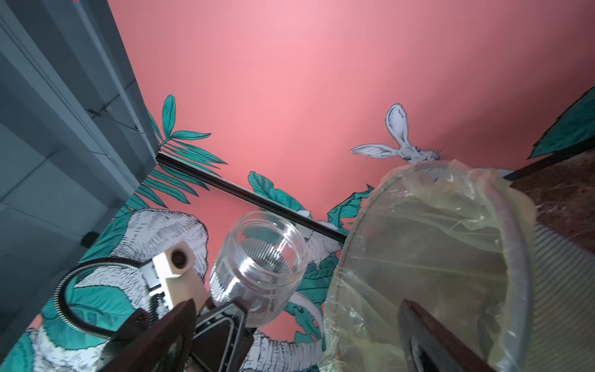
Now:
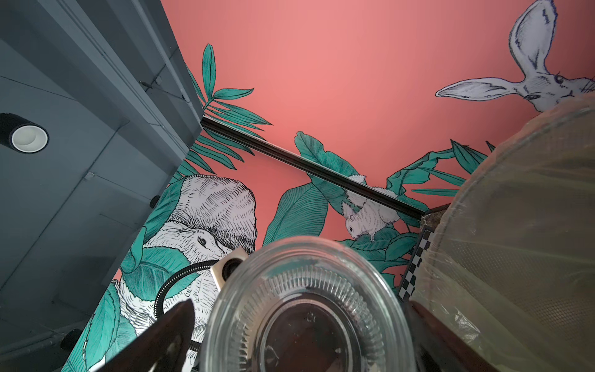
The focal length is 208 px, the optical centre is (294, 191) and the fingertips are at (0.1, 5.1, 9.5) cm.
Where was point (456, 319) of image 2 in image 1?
[350, 314]
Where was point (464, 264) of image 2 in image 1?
[360, 275]
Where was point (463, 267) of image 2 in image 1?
[359, 278]
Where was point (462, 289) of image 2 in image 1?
[356, 293]
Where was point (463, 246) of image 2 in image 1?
[359, 262]
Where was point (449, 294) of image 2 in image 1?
[347, 297]
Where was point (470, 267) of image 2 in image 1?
[364, 277]
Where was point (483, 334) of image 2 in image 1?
[365, 322]
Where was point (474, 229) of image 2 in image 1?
[364, 248]
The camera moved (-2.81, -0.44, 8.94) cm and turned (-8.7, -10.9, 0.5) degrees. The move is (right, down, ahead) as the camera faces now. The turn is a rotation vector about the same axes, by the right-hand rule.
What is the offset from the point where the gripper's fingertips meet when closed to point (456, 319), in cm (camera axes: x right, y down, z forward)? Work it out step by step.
Match in image 1: (350, 314)
Lens distortion: small
With the camera's turn undone = (350, 314) rotated by (8.7, 10.9, -0.5) degrees = (390, 281)
Shift in x = 390 - 456 = -66 px
Pixels from centre = 390 - 294 = 96 px
Depth = (focal length · move right - pixels from centre · move ahead) / shift = (208 · (-2.81) - 96 · 8.94) / (-66) = (-584.48 - 858.24) / (-66) = -1442.72 / (-66) = 21.9 cm
Right of the camera ≈ 17.0 cm
Down from the camera ≈ 12.6 cm
From the fingertips = (right, down, depth) - fingertips = (17.0, 12.6, 21.9) - (0.1, 5.1, 9.5) = (16.9, 7.5, 12.4) cm
Between the fingers? no
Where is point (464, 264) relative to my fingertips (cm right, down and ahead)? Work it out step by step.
Match in image 1: (360, 275)
Lens distortion: small
With the camera's turn undone = (360, 275) rotated by (8.7, 10.9, -0.5) degrees = (403, 245)
Shift in x = 403 - 464 = -61 px
Pixels from centre = 403 - 294 = 109 px
Depth = (focal length · move right - pixels from centre · move ahead) / shift = (208 · (-2.81) - 109 · 8.94) / (-61) = (-584.48 - 974.46) / (-61) = -1558.94 / (-61) = 25.6 cm
Right of the camera ≈ 21.0 cm
Down from the camera ≈ 8.4 cm
From the fingertips = (right, down, depth) - fingertips = (21.0, 8.4, 25.6) - (0.1, 5.1, 9.5) = (20.9, 3.3, 16.1) cm
Between the fingers? no
